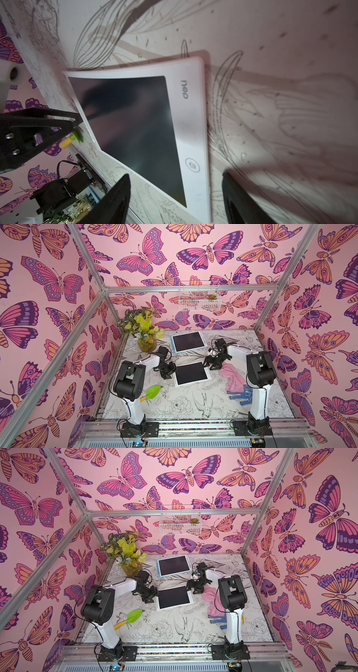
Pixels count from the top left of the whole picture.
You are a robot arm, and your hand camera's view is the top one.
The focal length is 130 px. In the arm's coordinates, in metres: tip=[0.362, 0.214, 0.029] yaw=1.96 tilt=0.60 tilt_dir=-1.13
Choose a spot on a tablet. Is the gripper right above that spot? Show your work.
Tablet: at (135, 126)
Where the gripper would land: (190, 162)
Gap right in the image ≈ -0.069 m
Gap up in the image ≈ 0.008 m
Image right, in the arm's axes = (cos(yaw), sin(yaw)) = (cos(1.96), sin(1.96)) = (-0.379, 0.925)
Image up, in the arm's axes = (-sin(yaw), cos(yaw)) = (-0.925, -0.379)
Move = gap right × image right + gap up × image up = -0.069 × (-0.379, 0.925) + 0.008 × (-0.925, -0.379) = (0.019, -0.067) m
Target = tip + move = (0.362, 0.214) + (0.019, -0.067) = (0.381, 0.147) m
Distance to move = √(0.019² + (-0.067)²) = 0.070 m
Lined up (within 0.02 m)? 0.070 ≥ 0.02, so no
